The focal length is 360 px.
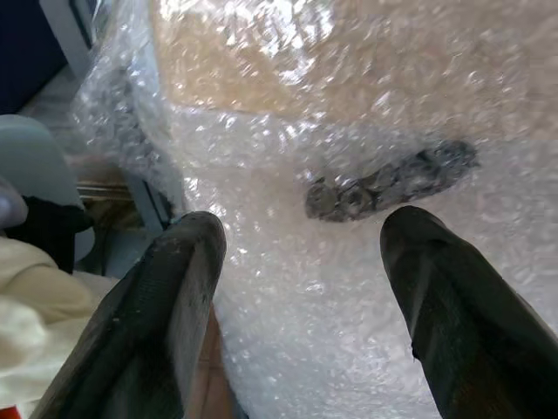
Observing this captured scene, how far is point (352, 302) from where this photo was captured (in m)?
0.145

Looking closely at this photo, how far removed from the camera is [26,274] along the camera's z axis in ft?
0.767

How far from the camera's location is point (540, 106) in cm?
8.6

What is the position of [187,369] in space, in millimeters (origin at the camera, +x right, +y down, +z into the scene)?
(-19, 32, 69)

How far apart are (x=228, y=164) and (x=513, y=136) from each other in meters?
0.081

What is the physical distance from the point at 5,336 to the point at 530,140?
25.9 cm

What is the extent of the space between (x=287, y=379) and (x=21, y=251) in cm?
19.9

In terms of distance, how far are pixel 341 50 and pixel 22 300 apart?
234 millimetres

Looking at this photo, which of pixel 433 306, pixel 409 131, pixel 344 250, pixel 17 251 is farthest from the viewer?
pixel 17 251

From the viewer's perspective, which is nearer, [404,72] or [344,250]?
[404,72]

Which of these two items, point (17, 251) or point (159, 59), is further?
point (17, 251)

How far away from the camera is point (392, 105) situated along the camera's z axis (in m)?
0.091

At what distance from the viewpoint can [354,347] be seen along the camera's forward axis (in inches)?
6.53

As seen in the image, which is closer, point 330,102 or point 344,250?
point 330,102

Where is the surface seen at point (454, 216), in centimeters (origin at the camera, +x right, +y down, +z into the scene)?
(5.3, 0.3, 10.9)

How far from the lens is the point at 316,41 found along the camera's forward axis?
0.279 feet

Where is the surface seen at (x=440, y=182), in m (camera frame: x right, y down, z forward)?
(0.044, -0.007, 0.099)

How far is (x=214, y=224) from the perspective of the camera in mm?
118

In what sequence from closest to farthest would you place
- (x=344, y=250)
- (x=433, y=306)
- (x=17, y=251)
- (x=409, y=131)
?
(x=433, y=306), (x=409, y=131), (x=344, y=250), (x=17, y=251)

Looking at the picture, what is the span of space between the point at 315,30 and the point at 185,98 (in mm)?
42

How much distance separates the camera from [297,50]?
0.087m

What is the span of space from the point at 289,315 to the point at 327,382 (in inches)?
2.43

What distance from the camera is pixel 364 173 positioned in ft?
0.340
